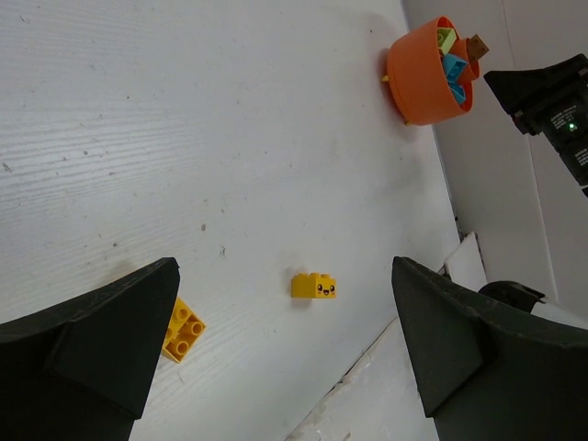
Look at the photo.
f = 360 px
Say how far pixel (x=52, y=39) is from pixel (x=146, y=79). (Unit: inches) Answer: 2.4 in
Estimate the camera's range to pixel (x=52, y=39). (Unit: inches) Answer: 9.0 in
For this image, determine the depth of pixel (x=86, y=49). (Unit: inches) Answer: 9.5 in
What's nearer the camera in this picture, pixel (x=322, y=197) or pixel (x=122, y=413)? Answer: pixel (x=122, y=413)
how far away is pixel (x=425, y=363) from the camera in this shot
(Unit: inches) Answer: 4.4 in
